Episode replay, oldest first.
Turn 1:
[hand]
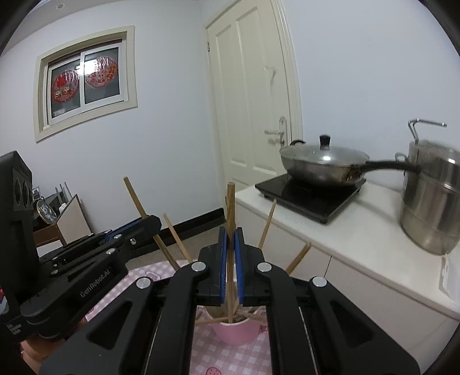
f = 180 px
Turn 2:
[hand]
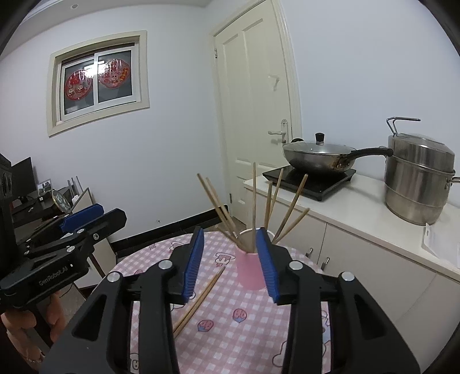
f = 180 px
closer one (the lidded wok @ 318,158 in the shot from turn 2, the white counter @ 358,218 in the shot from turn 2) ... the white counter
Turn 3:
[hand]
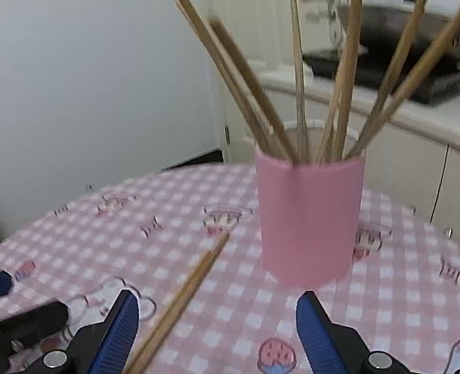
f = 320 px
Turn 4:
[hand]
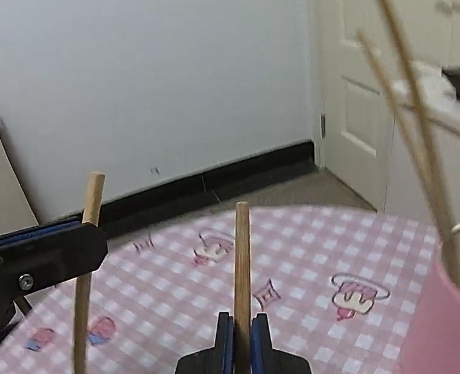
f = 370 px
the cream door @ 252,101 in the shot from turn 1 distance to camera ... 1.081 m
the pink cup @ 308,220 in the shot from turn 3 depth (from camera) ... 0.212 m
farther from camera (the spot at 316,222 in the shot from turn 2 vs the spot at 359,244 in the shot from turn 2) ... the spot at 316,222 in the shot from turn 2
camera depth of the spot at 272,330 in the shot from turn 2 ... 0.225 m
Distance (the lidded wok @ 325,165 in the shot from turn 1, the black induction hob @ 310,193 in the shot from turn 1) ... 0.110 m
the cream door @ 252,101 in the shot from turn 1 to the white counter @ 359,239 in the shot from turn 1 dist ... 1.041 m
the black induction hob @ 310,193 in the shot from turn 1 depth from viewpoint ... 0.488 m
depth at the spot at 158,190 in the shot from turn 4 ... 1.703 m
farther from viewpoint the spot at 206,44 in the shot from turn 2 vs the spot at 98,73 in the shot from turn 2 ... the spot at 206,44 in the shot from turn 2
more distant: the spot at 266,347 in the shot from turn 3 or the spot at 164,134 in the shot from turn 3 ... the spot at 164,134 in the shot from turn 3
